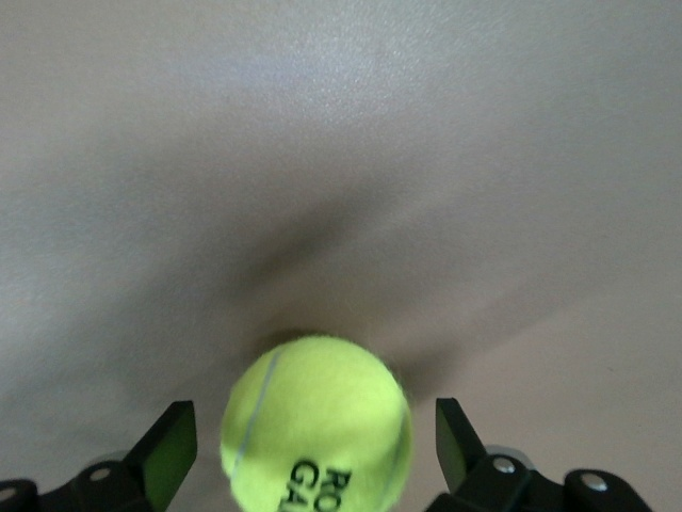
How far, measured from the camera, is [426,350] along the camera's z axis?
183mm

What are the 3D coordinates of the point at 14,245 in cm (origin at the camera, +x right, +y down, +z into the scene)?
(-12.1, -0.4, 15.1)

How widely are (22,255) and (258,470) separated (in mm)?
118

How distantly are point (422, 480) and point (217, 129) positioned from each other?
0.189 m

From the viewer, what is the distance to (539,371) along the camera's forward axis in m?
0.193

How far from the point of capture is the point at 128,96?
0.457 ft

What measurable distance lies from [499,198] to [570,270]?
48 millimetres

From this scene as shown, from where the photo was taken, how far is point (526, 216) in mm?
168

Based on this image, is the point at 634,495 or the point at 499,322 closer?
the point at 634,495

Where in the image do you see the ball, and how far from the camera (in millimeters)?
(315, 425), 125 millimeters

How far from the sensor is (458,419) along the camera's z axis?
5.18 inches

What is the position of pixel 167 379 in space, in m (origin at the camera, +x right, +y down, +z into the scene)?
(-0.074, 0.051, 0.174)

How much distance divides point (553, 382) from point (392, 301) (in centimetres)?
9.3

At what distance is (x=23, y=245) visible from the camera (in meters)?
0.151

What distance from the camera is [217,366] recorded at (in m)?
0.174

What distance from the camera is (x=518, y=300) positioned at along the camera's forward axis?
7.08 inches

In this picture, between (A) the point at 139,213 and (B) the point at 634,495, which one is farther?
(A) the point at 139,213

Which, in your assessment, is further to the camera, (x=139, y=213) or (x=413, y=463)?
(x=413, y=463)
